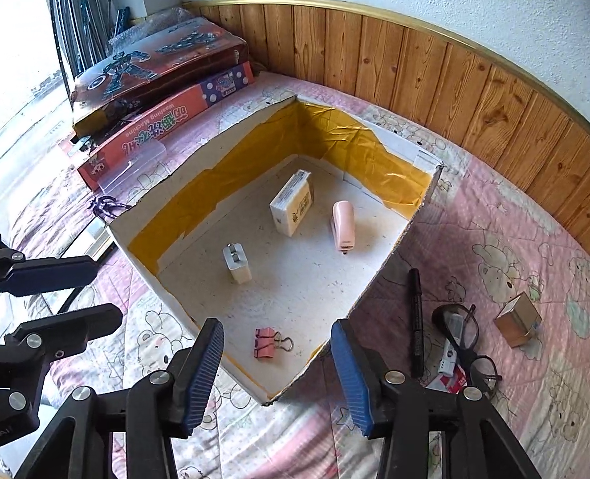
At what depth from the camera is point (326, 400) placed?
250mm

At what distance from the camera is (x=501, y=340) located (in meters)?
0.275

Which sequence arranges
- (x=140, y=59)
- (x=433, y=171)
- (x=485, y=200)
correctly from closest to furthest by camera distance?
(x=433, y=171) < (x=485, y=200) < (x=140, y=59)

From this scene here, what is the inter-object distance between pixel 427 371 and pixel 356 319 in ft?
0.360

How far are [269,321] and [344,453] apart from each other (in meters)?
0.174

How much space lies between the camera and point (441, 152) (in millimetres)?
472

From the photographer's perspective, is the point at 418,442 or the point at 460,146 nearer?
the point at 418,442

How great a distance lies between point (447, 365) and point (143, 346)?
354mm

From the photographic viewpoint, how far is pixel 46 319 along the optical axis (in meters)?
0.074

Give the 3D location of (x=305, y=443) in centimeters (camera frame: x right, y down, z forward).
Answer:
(1.4, 20.6, 22.2)

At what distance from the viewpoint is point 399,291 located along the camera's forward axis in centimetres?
31.9

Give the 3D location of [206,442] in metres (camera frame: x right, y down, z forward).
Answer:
(-0.090, 0.213, 0.219)

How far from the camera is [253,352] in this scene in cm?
27.9

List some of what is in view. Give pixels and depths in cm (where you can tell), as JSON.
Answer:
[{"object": "small brown box", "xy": [518, 318]}, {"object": "black pen", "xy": [416, 322], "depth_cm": 28.8}, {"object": "pink binder clip", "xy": [269, 342], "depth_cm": 28.0}]

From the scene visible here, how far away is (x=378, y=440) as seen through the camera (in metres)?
0.221

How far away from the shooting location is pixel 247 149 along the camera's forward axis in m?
0.349

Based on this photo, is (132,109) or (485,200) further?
(132,109)

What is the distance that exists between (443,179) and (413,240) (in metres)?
0.164
